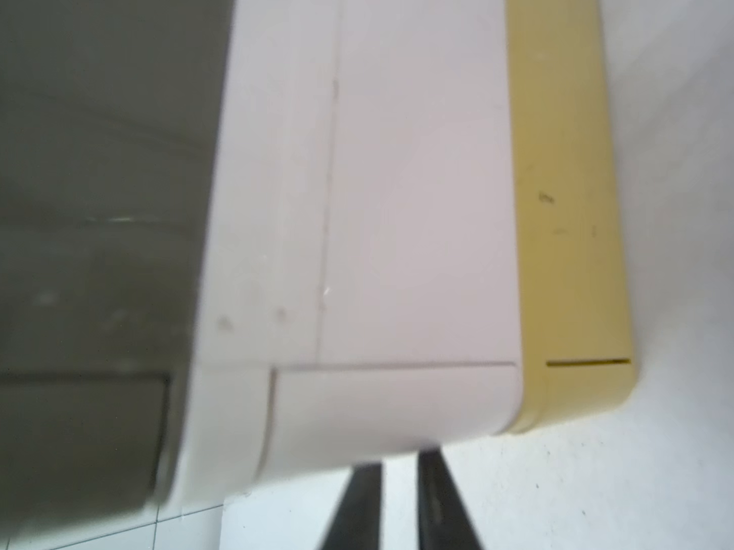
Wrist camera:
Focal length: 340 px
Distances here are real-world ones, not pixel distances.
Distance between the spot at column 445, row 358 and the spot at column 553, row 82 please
The distance is about 97 mm.
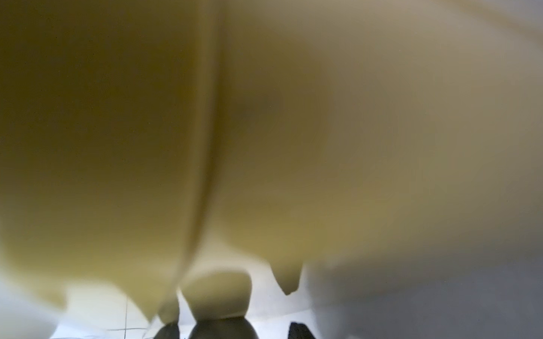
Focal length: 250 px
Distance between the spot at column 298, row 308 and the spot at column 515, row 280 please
The distance is about 70 mm.
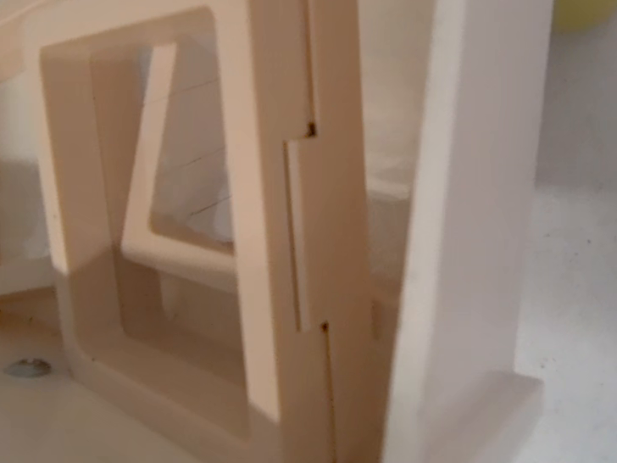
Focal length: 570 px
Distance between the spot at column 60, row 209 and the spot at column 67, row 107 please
The distance is about 19 mm.
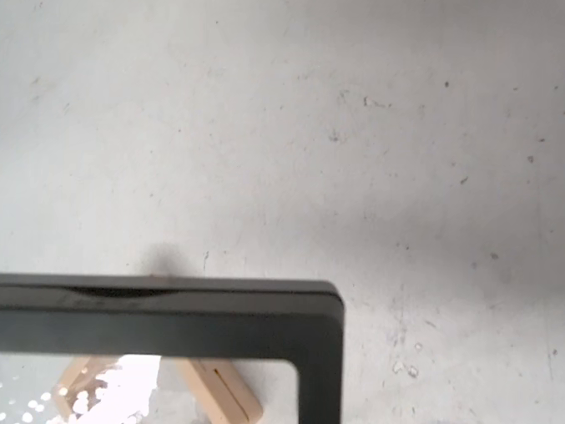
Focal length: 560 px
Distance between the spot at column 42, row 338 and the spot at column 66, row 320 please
The distance is about 4 mm.
